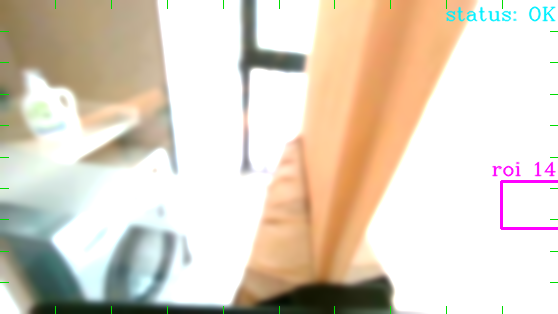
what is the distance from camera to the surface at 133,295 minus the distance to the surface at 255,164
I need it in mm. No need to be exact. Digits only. -682
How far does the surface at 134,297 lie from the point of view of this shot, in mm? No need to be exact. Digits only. 954
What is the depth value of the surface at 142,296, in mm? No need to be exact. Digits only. 1002
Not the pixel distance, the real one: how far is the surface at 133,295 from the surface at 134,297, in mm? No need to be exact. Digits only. 16
